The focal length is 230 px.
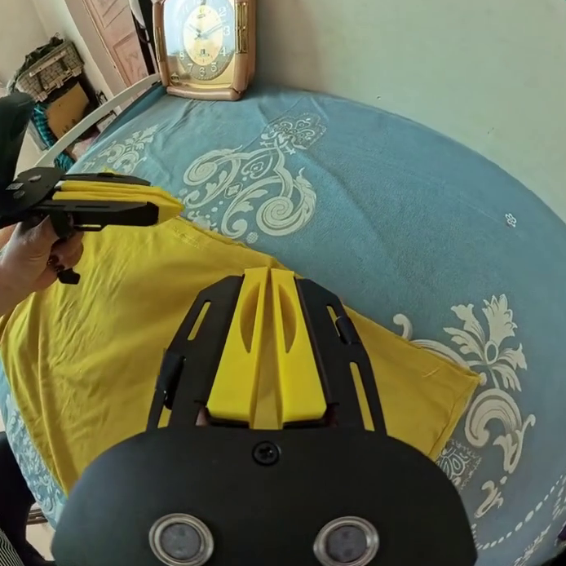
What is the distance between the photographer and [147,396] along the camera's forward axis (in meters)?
0.191

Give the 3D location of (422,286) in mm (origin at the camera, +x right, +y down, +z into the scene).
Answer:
(141, 4, 209)

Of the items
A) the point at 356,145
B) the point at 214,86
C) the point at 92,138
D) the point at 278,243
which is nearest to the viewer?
the point at 278,243

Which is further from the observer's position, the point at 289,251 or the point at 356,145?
the point at 356,145

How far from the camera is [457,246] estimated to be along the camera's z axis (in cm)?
21.9

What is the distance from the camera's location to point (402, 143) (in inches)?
11.48

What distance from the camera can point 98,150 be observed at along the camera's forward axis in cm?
43.4

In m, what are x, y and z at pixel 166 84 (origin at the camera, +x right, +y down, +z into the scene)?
(-0.337, -0.593, 0.468)

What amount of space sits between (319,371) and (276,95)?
0.535 meters

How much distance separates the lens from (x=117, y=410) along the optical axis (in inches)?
7.30

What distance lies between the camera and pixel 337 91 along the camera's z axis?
0.369 m

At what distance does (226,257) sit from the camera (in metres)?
0.245

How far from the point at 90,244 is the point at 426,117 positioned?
61.4 cm

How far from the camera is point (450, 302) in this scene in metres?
0.198

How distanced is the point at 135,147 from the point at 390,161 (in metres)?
0.521

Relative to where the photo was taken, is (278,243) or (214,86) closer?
(278,243)

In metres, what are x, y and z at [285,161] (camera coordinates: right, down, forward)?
(0.006, -0.175, 0.302)

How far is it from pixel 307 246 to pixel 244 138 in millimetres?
247

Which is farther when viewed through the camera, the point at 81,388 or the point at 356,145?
the point at 356,145

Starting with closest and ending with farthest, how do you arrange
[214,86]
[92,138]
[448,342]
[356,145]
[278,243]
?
1. [448,342]
2. [278,243]
3. [356,145]
4. [214,86]
5. [92,138]

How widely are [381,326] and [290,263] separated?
10.9cm

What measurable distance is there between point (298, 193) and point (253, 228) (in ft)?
0.243

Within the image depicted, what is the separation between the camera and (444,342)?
18.5 cm
